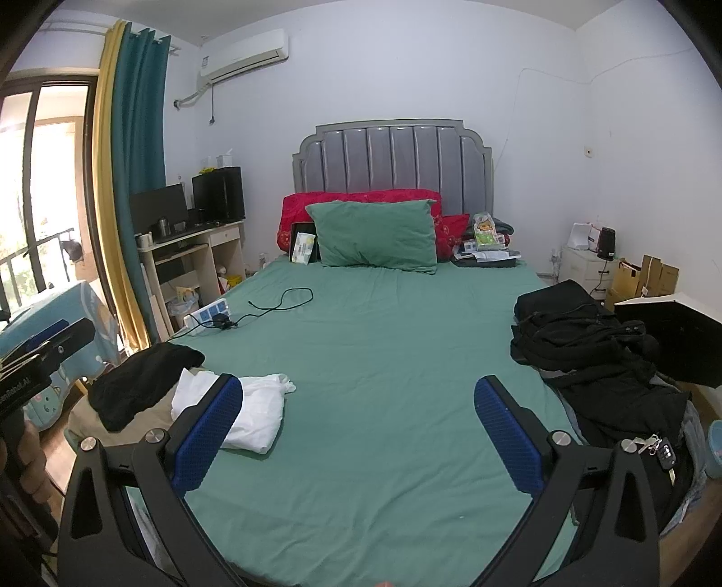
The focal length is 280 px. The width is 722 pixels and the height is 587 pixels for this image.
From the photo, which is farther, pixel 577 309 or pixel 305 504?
pixel 577 309

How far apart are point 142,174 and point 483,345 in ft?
7.602

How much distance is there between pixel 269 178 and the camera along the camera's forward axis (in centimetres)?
197.4

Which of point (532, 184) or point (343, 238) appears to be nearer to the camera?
point (343, 238)

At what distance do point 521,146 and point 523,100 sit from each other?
0.406m

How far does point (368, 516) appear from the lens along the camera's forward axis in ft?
1.040

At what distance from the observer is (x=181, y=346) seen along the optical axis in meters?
0.601

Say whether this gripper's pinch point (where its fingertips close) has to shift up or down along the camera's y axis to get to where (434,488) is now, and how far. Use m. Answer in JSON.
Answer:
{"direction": "down", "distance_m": 0.258}

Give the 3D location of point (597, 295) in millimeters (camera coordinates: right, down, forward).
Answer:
(1794, -31, 1538)

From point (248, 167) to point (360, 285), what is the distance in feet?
5.131

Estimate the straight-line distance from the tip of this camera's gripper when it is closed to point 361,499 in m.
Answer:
0.347

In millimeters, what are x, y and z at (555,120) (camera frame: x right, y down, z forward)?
(1526, -1398, 1421)

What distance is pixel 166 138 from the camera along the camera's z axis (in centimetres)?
161.8

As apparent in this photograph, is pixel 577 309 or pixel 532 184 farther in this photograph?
pixel 532 184

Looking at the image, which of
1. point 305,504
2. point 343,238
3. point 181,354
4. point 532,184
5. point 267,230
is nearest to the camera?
point 305,504

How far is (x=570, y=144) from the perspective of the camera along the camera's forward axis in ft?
4.826

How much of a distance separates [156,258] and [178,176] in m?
0.942

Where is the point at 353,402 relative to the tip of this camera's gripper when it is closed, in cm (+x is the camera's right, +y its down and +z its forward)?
(-1.6, 17.9, 43.1)

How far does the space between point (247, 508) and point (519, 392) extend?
1.904 feet

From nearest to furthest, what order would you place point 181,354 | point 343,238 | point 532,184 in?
point 181,354 < point 343,238 < point 532,184

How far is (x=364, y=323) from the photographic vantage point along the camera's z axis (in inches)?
34.88

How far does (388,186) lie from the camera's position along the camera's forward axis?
185.5 cm

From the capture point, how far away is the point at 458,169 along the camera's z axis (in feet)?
5.592

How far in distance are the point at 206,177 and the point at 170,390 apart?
1.902m

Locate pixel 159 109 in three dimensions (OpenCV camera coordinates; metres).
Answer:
(-1.517, -1.432, 1.307)

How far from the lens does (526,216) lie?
70.74 inches

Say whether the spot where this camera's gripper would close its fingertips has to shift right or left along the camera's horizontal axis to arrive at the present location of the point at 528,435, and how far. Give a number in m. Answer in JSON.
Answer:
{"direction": "right", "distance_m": 0.054}
